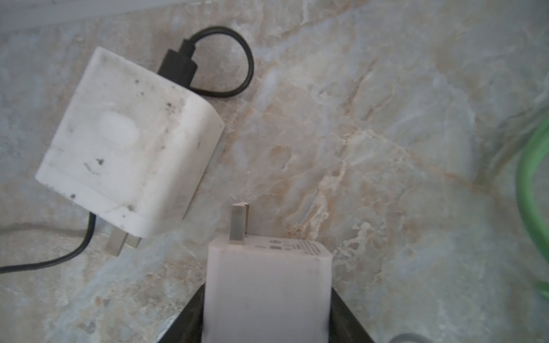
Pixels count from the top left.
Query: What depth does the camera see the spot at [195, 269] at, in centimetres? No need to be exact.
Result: about 11cm
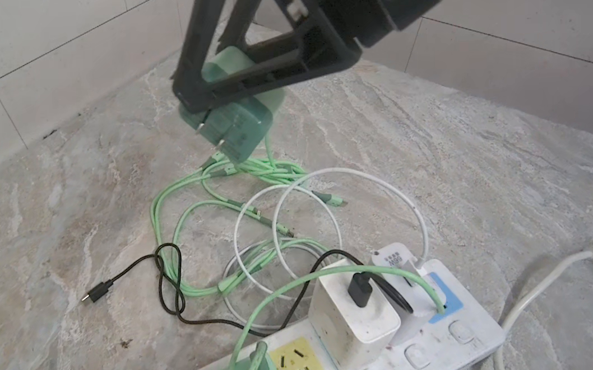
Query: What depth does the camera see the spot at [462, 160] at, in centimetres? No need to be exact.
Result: about 48cm
